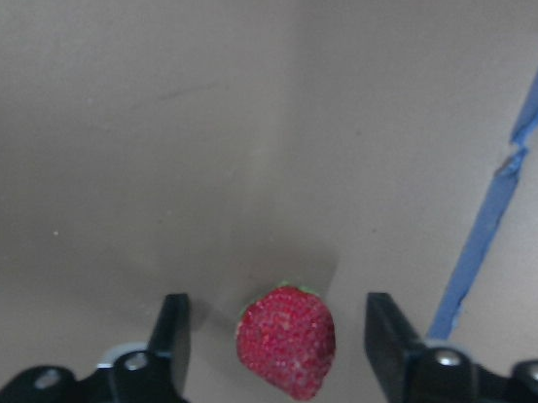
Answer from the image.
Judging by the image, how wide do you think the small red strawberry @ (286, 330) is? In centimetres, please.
3.1
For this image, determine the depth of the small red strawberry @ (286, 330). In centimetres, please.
13.7
